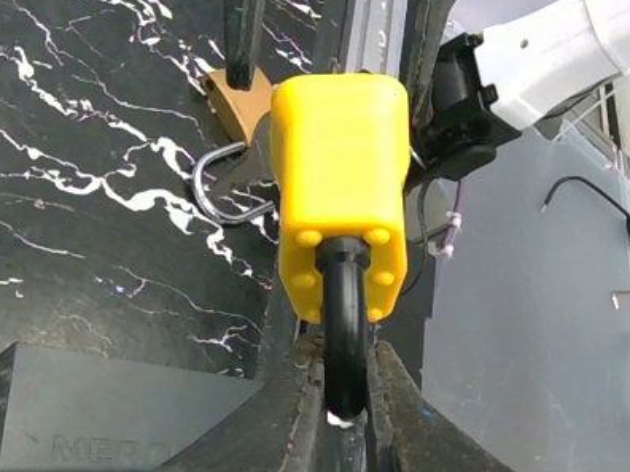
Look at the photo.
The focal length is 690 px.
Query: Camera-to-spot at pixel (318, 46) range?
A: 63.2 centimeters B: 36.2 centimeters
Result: A
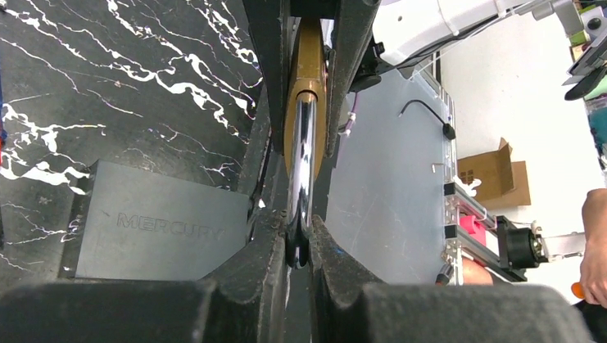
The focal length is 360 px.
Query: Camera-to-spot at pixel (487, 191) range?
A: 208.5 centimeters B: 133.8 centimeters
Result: A
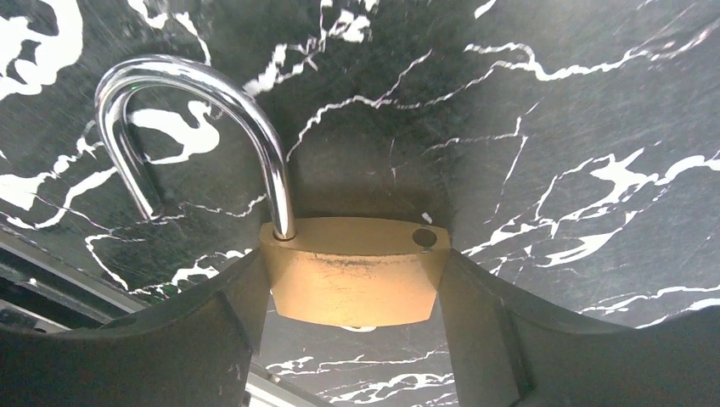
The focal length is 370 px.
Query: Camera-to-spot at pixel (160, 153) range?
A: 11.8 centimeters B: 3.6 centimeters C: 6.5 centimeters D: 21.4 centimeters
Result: A
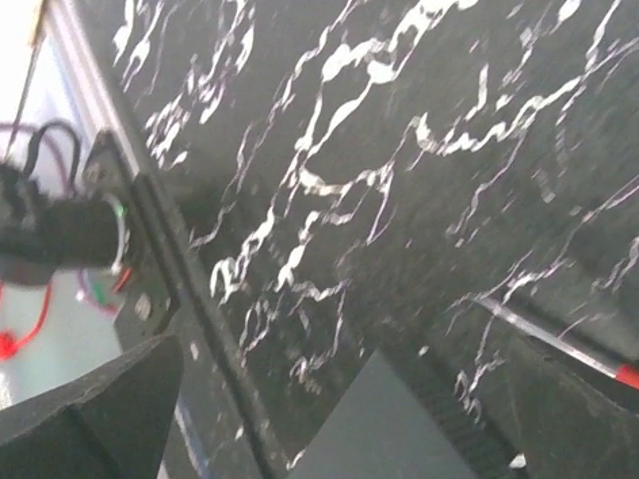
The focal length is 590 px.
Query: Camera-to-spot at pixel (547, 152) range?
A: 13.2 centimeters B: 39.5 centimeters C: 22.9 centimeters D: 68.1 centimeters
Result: C
